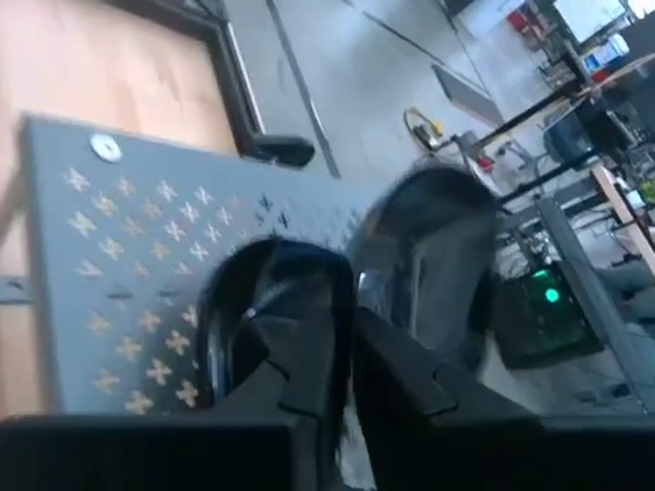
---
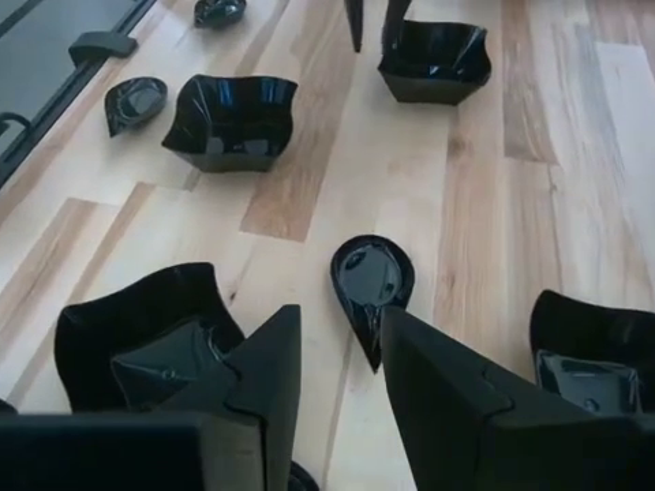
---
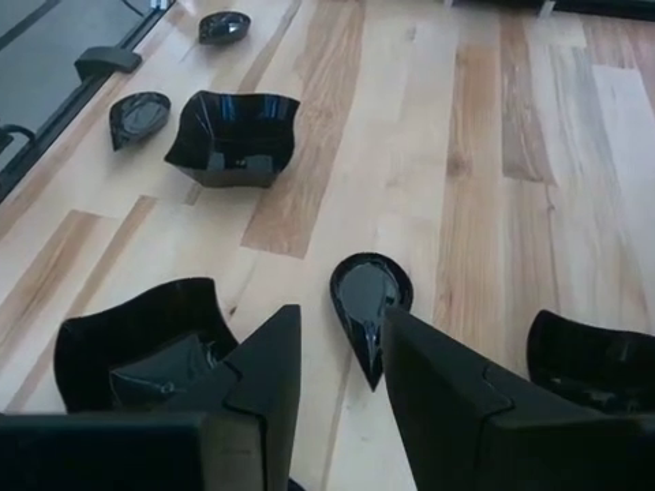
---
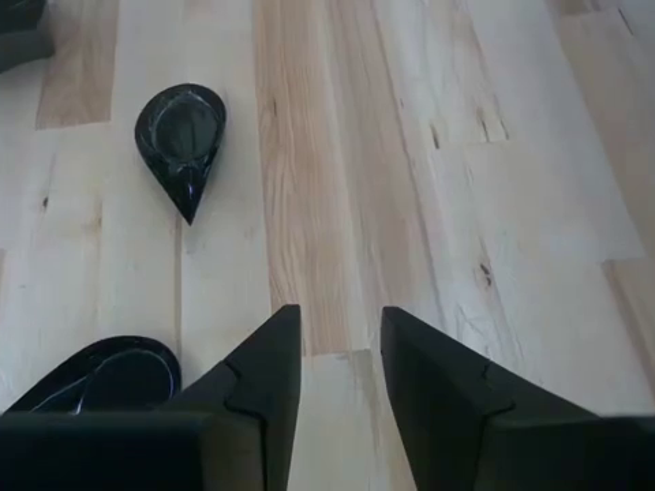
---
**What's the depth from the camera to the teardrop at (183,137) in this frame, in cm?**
23

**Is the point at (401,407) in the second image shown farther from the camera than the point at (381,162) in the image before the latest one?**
no

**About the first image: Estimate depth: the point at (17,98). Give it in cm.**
28

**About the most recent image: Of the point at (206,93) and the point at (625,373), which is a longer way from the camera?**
point at (206,93)

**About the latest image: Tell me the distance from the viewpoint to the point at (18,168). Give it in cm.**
24

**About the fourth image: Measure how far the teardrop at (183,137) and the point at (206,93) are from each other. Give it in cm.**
3

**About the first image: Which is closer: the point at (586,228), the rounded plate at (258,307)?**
rounded plate at (258,307)

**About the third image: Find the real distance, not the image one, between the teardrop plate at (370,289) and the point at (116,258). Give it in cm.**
17

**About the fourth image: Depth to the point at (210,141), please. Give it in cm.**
23

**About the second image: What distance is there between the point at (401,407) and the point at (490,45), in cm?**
44

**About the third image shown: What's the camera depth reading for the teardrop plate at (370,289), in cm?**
28

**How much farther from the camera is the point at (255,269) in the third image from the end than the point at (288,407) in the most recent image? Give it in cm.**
20

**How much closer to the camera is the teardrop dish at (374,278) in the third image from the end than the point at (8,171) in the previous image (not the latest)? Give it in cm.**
5

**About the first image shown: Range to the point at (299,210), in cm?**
21

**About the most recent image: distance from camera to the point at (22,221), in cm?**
23

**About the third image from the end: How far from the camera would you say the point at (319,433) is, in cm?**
23

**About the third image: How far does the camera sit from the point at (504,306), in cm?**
29

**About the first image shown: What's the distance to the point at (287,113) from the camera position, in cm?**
217

